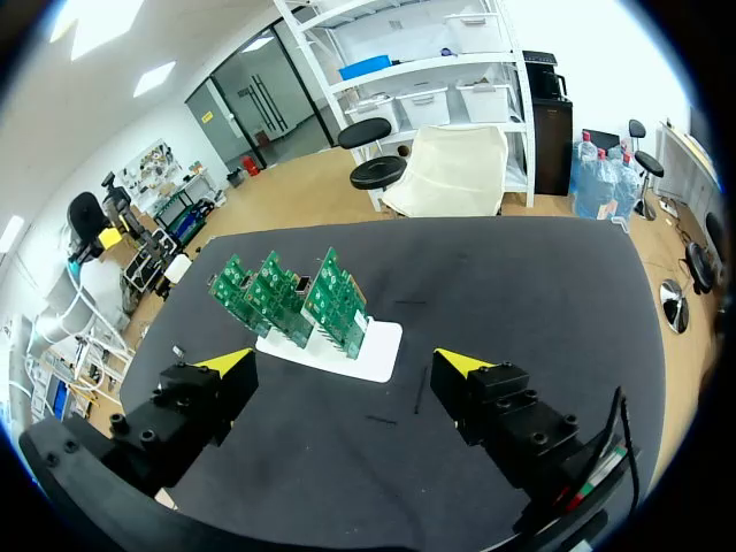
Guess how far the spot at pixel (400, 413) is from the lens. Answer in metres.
0.226
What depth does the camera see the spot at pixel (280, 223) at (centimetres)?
228.7
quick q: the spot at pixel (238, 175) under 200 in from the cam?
Yes
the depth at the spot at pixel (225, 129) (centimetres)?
336.3
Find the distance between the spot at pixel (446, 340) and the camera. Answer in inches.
10.3
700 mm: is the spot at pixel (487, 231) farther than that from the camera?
No
